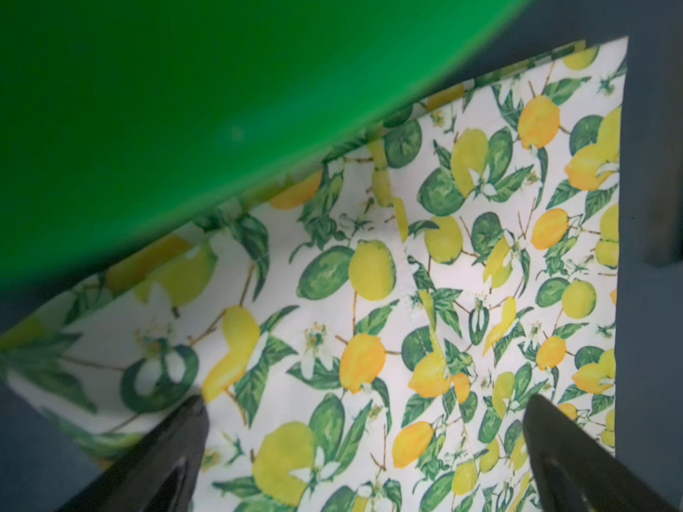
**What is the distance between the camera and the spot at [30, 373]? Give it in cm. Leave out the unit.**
8.7

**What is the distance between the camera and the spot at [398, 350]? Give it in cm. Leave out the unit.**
13.5

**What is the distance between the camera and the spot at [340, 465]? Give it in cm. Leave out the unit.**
13.8

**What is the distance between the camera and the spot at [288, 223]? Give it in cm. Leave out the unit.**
10.6

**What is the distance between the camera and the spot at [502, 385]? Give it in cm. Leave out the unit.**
17.2

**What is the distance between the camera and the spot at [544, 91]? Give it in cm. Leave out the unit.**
12.7

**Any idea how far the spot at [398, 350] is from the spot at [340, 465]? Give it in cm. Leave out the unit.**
5.0

